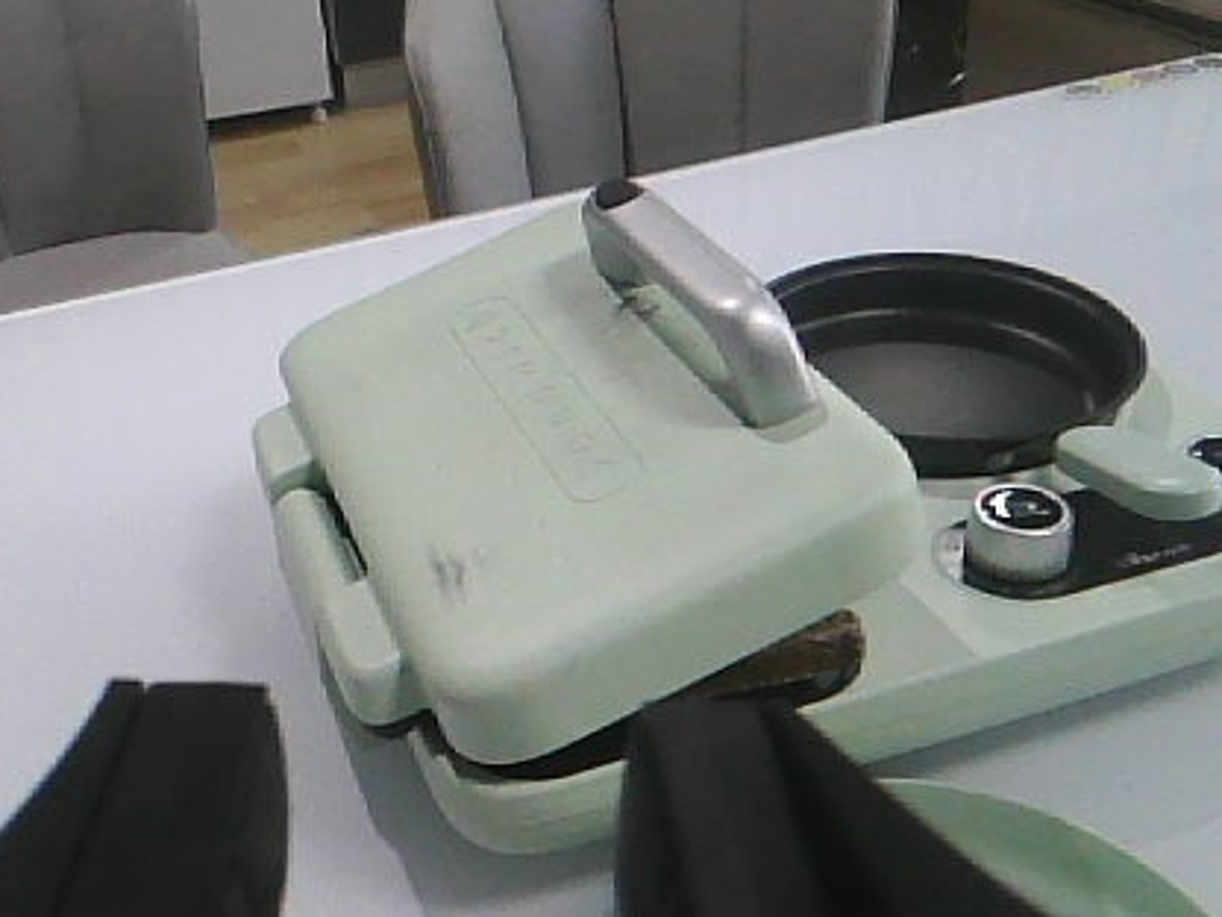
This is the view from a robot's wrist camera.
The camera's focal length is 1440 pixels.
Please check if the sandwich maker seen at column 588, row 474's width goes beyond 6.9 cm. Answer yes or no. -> yes
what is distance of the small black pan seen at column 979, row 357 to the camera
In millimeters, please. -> About 633 mm.
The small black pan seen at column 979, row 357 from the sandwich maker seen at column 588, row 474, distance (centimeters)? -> It comes to 25 cm.
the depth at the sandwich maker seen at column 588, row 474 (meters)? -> Maybe 0.47 m.
